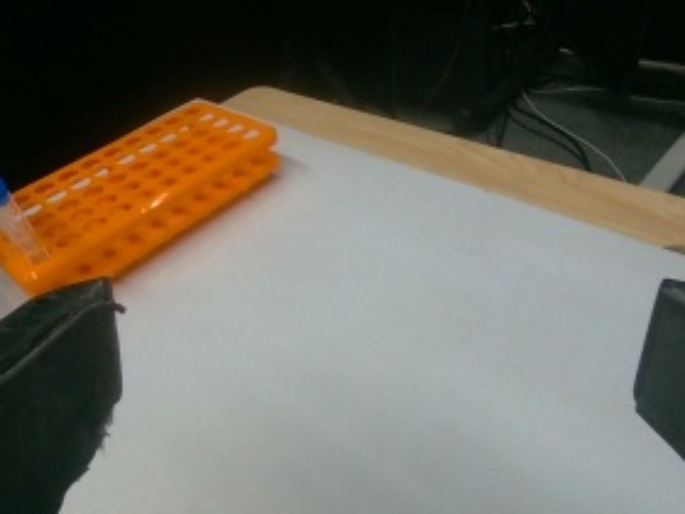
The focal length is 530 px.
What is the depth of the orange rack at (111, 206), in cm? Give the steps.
Real size ≈ 23.8 cm
Edge pixels: (3, 267), (270, 128)
Size in pixels = √((270 - 3)² + (267 - 128)²) = 301 px
Depth = focal length · real size / size in pixels = 530 · 23.8 / 301 = 41.9 cm
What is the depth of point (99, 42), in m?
1.08
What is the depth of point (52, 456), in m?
0.07
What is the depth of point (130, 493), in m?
0.28
